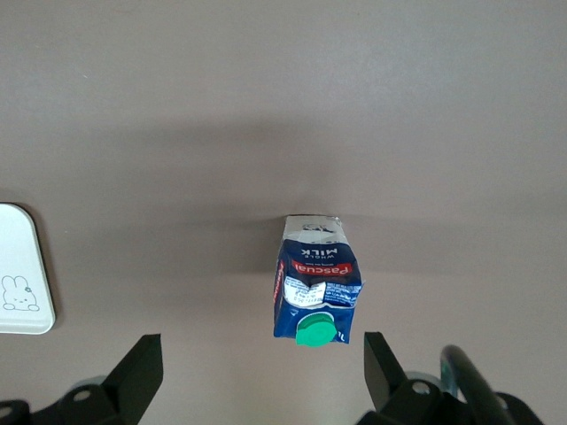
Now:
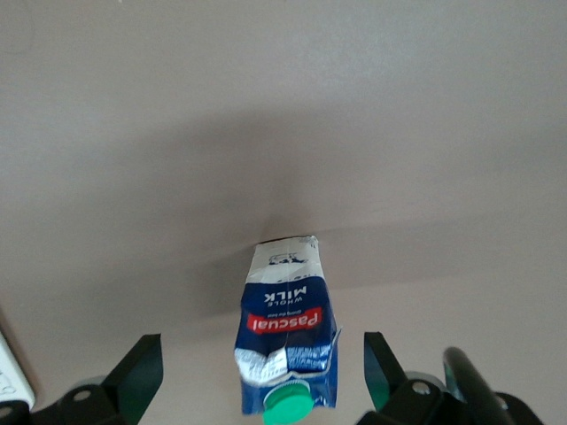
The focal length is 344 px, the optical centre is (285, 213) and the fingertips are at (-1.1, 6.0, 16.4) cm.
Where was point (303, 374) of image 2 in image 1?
[334, 306]
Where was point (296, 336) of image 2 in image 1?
[331, 278]
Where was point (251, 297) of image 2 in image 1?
[290, 248]
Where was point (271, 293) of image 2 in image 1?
[306, 249]
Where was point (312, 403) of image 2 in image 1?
[334, 332]
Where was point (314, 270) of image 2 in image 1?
[341, 239]
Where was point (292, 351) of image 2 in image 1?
[331, 286]
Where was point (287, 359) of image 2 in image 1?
[325, 292]
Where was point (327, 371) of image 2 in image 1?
[353, 308]
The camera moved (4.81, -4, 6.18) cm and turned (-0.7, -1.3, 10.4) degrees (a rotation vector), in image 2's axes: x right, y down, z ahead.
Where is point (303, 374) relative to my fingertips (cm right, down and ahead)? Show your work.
In image 1: (334, 306)
Lens distortion: small
Without the rotation = (334, 306) rotated by (0.7, 1.3, -10.4) degrees = (357, 291)
Disparity in y = 291 - 374 = -83 px
Pixels from centre = 291 - 213 = 78 px
Depth = (focal length × move down - pixels from centre × move ahead) / disparity = (344 × (-4) - 78 × 6.18) / (-83) = (-1376 - 482.04) / (-83) = -1858.04 / (-83) = 22.4 cm
Right of the camera = (x - centre x) × depth / focal length = (303 - 285) × 22.4 / 344 = 1.2 cm
Down from the camera = (y - centre y) × depth / focal length = (374 - 213) × 22.4 / 344 = 10.5 cm
Offset = (right, down, depth) - fingertips = (1.2, 10.5, 22.4) - (-1.1, 6.0, 16.4) = (2.3, 4.5, 6.0) cm
Is that point where the fingertips would close? no
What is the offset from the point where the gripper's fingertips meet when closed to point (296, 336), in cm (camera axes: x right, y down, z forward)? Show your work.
In image 1: (331, 278)
Lens distortion: small
Without the rotation = (331, 278) rotated by (0.7, 1.3, -10.4) degrees = (349, 264)
Disparity in y = 264 - 336 = -72 px
Pixels from centre = 264 - 213 = 51 px
Depth = (focal length × move down - pixels from centre × move ahead) / disparity = (344 × (-4) - 51 × 6.18) / (-72) = (-1376 - 315.18) / (-72) = -1691.18 / (-72) = 23.5 cm
Right of the camera = (x - centre x) × depth / focal length = (296 - 285) × 23.5 / 344 = 0.8 cm
Down from the camera = (y - centre y) × depth / focal length = (336 - 213) × 23.5 / 344 = 8.4 cm
Offset = (right, down, depth) - fingertips = (0.8, 8.4, 23.5) - (-1.1, 6.0, 16.4) = (1.9, 2.4, 7.1) cm
Is that point where the fingertips would close? no
